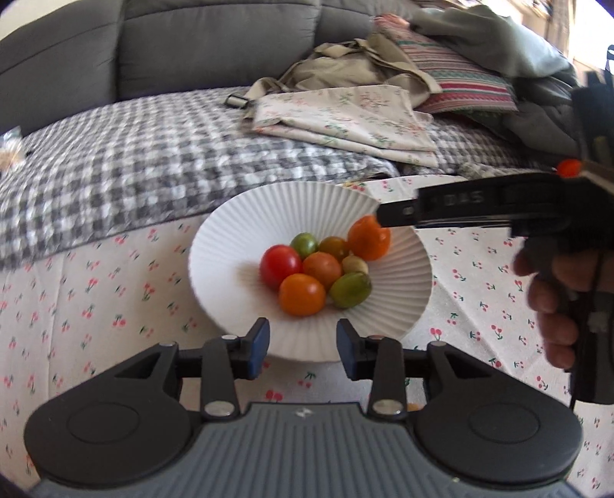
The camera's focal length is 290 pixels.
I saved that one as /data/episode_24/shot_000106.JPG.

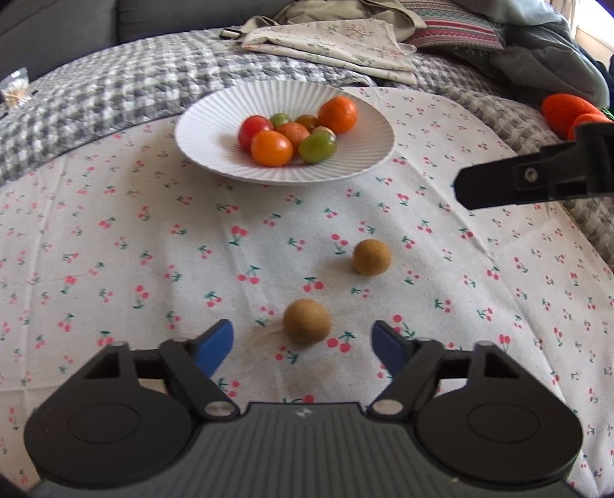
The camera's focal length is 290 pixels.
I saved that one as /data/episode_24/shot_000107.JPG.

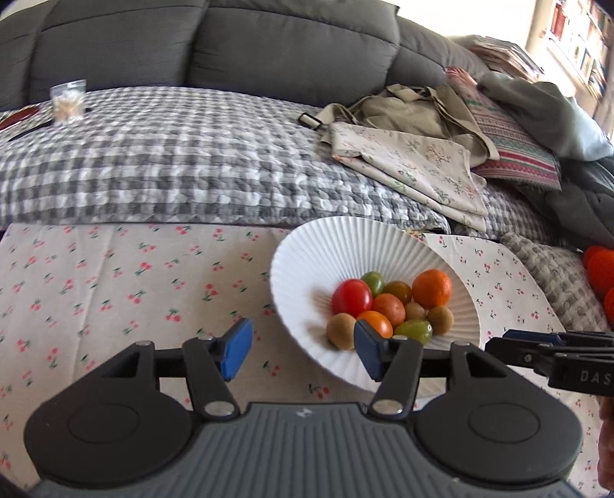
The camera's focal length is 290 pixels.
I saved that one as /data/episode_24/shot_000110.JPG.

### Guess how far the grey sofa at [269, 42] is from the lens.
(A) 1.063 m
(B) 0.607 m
B

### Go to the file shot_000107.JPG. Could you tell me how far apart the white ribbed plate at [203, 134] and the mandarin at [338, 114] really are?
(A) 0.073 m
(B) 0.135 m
B

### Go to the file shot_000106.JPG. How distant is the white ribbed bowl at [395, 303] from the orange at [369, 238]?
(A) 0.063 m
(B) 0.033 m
A

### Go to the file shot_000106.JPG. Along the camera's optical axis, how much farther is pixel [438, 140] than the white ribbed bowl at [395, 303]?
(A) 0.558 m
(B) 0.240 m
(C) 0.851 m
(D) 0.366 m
B

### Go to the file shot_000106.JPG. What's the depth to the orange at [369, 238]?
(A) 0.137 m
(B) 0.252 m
B

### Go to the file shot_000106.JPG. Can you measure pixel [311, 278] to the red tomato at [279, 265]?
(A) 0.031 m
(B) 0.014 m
A

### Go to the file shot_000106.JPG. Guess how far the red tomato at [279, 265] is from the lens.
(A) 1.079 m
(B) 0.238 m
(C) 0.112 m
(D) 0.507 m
B

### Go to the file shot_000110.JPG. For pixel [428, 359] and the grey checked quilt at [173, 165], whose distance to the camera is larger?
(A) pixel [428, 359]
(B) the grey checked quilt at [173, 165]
B

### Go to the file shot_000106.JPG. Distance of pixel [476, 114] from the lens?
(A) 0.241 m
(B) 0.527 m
B

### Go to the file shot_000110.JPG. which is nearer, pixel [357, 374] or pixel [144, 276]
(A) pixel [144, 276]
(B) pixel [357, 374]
B

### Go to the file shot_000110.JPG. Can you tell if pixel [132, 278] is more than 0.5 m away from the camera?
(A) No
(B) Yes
A

